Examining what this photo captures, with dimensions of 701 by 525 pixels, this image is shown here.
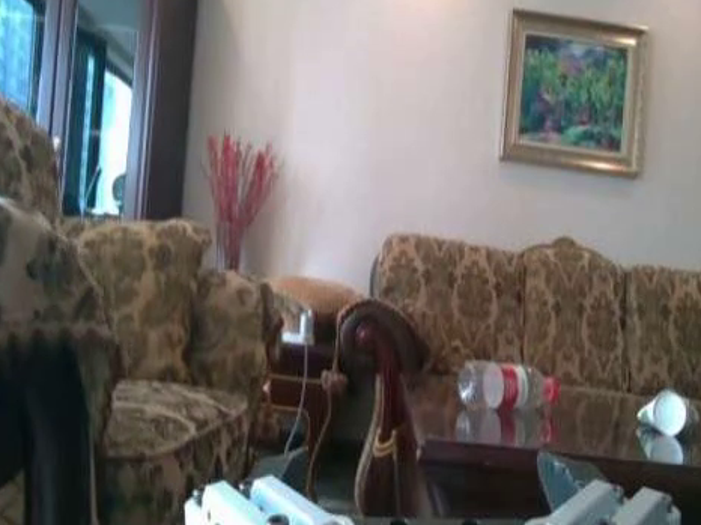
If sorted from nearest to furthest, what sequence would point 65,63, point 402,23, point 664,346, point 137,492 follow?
point 137,492 < point 664,346 < point 65,63 < point 402,23

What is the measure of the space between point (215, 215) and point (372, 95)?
1028mm

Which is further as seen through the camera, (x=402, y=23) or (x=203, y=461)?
(x=402, y=23)

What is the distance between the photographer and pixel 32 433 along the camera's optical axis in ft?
1.75

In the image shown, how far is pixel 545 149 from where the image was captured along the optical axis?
107.50 inches

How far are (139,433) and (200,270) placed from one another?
60.8 centimetres

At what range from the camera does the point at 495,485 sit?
589 millimetres

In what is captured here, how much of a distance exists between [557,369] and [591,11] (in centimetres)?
162.5

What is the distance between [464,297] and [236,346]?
1387 mm

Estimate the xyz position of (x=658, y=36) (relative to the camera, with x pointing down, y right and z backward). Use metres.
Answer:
(-0.992, 1.799, -2.728)

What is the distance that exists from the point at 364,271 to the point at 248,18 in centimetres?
128.5

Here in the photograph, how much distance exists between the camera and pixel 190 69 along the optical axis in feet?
9.52

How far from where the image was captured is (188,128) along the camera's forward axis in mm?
2917

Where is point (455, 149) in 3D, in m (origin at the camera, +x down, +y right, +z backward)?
(-0.486, 0.608, -2.783)

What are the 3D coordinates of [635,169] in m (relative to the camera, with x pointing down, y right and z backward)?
(-0.404, 1.635, -2.661)

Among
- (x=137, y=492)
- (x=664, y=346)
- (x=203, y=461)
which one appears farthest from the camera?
(x=664, y=346)

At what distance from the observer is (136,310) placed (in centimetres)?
121.2

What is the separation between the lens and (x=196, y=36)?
295.4 centimetres

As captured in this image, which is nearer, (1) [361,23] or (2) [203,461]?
(2) [203,461]

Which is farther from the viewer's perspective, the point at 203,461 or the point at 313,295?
the point at 313,295

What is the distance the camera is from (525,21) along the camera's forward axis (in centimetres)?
277.9

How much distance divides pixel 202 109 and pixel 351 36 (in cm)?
90.9

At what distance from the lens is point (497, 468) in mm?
583
